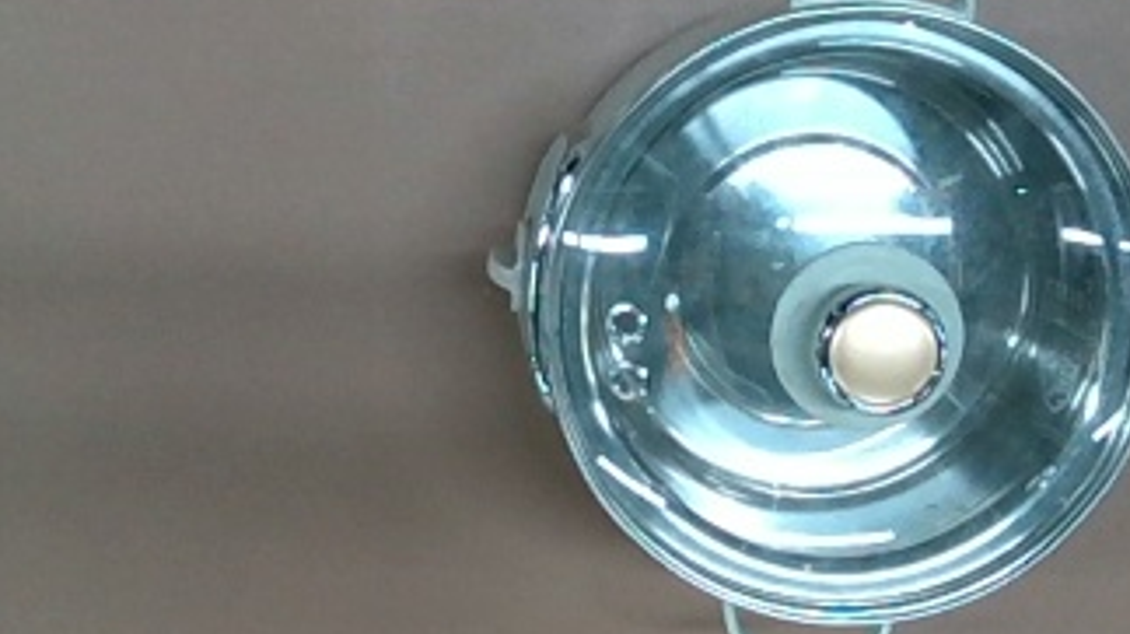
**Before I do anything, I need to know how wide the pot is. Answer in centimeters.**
24.5

